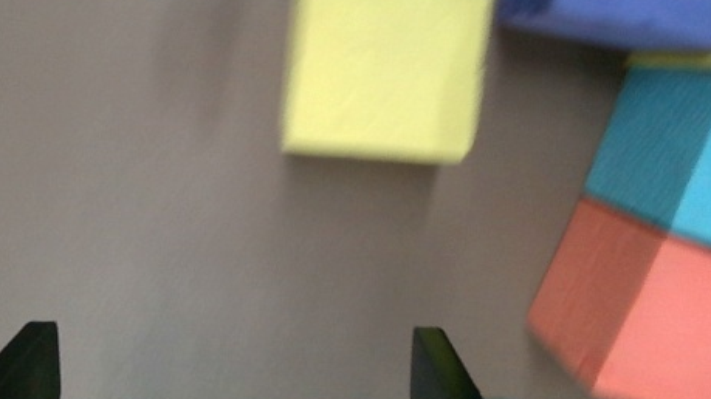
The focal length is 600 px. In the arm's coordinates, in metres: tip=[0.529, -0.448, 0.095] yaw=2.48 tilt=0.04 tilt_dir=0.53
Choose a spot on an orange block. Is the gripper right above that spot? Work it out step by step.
Orange block: at (649, 319)
Spot straight below the gripper: (254, 245)
Error right in the picture ~ 0.140 m
Error up in the picture ~ -0.011 m
Picture right, in the arm's axes = (cos(yaw), sin(yaw)) = (cos(2.48), sin(2.48)) = (-0.789, 0.614)
Picture up, in the arm's axes = (-sin(yaw), cos(yaw)) = (-0.614, -0.789)
Move = error right * picture right + error up * picture up = 0.140 * (-0.789, 0.614) + (-0.011) * (-0.614, -0.789) = (-0.104, 0.095) m
Goal = tip + move = (0.529, -0.448) + (-0.104, 0.095) = (0.425, -0.353) m
Length of the move = sqrt((-0.104)**2 + 0.095**2) = 0.141 m
Lined up (within 0.02 m)? 0.141 >= 0.02, so no
